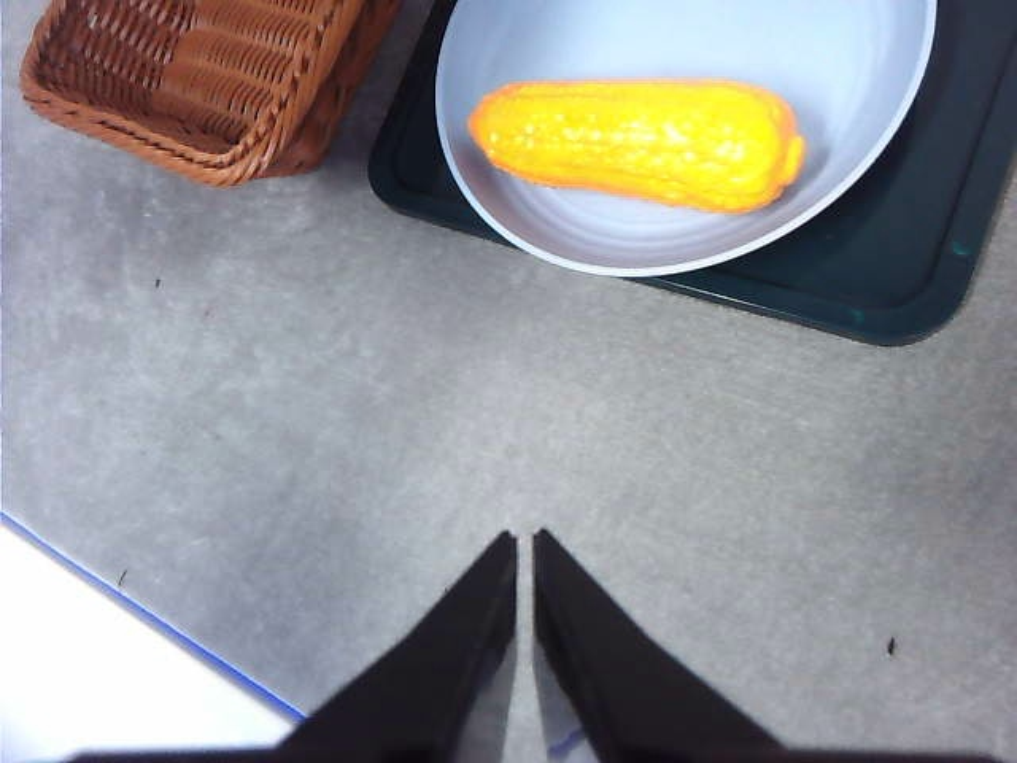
What would the corn measure tip to tip? Answer in a sentence.
I'd put the corn at 0.133 m.
which is deeper the basket or the corn
Answer in a sentence.
My answer is the basket.
Give me the depth of the black tray. Tell me briefly.
Close to 0.270 m.
